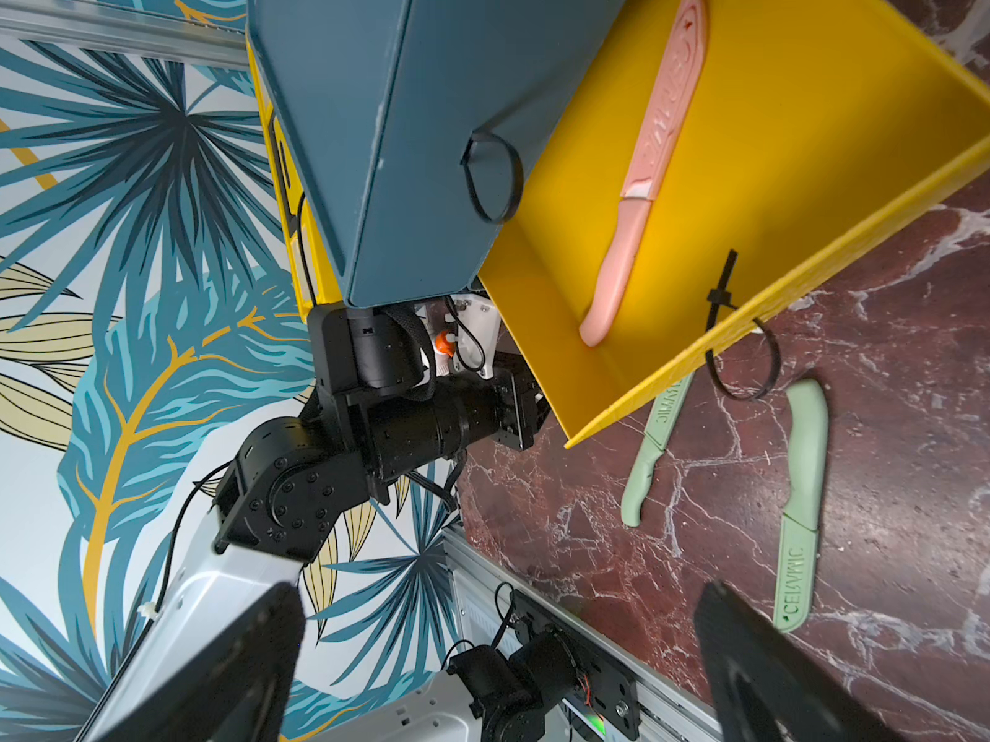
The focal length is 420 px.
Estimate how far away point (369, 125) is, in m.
0.152
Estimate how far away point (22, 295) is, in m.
0.464
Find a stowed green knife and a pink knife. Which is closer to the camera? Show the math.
Stowed green knife: at (808, 405), depth ≈ 24.3 cm
Pink knife: at (680, 67), depth ≈ 19.1 cm
Comparison: 19.1 < 24.3
Closer: pink knife
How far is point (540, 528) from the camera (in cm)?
50.8
